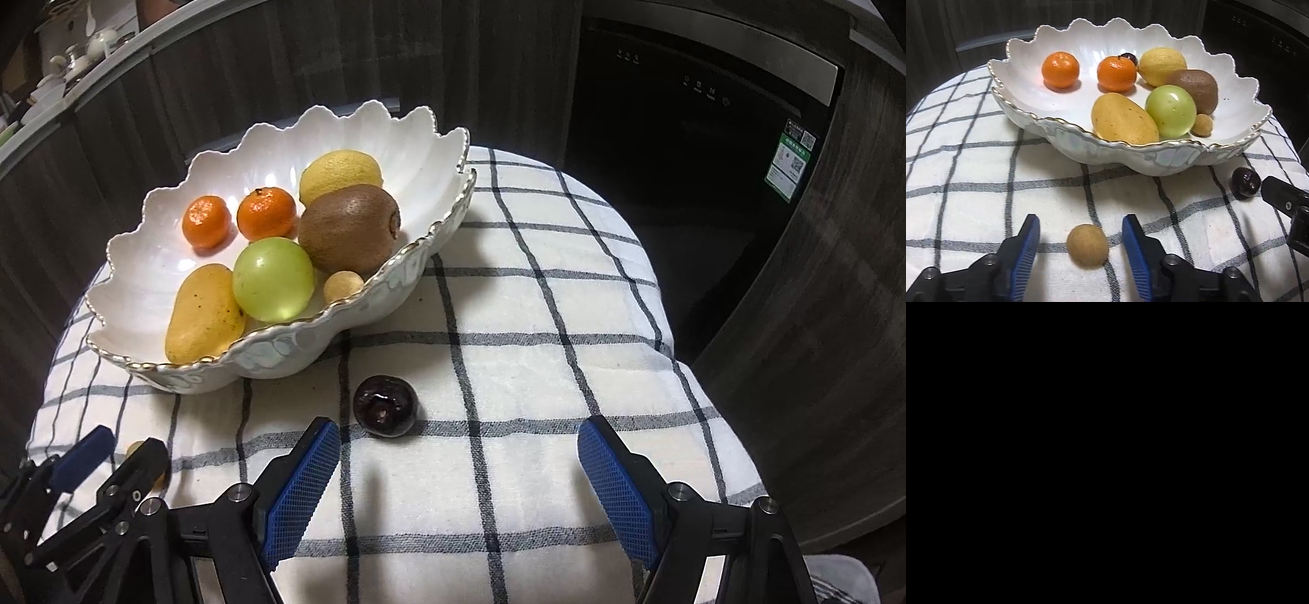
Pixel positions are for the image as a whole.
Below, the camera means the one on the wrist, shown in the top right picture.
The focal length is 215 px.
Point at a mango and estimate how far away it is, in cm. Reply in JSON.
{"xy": [1123, 120], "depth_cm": 15.2}
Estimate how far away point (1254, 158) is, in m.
0.186
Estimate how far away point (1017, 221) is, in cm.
14.6
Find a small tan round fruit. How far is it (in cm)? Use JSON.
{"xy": [1087, 245], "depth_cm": 11.7}
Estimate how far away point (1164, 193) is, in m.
0.162
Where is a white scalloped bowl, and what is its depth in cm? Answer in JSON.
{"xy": [1049, 134], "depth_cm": 12.4}
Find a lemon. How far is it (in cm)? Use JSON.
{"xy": [1161, 64], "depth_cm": 21.4}
